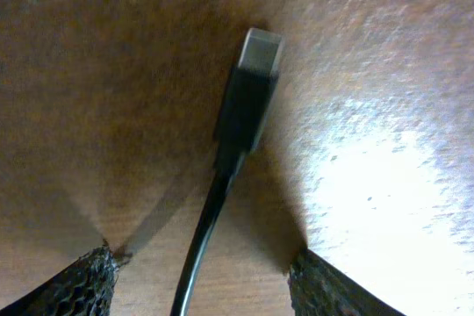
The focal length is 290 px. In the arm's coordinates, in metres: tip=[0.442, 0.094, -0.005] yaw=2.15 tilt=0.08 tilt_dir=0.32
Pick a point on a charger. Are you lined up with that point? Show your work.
Charger: at (247, 88)
Going straight down, the gripper lands at: (205, 247)
Error right in the picture ≈ 0.010 m
Error up in the picture ≈ 0.059 m
Picture right, in the arm's axes = (cos(yaw), sin(yaw)) = (cos(2.15), sin(2.15)) = (-0.547, 0.837)
Picture up, in the arm's axes = (-sin(yaw), cos(yaw)) = (-0.837, -0.547)
Move = error right × picture right + error up × picture up = 0.010 × (-0.547, 0.837) + 0.059 × (-0.837, -0.547) = (-0.055, -0.024) m
Goal = tip + move = (0.442, 0.094) + (-0.055, -0.024) = (0.387, 0.070) m
Distance to move = √((-0.055)² + (-0.024)²) = 0.060 m
Lined up (within 0.02 m)? 0.060 ≥ 0.02, so no
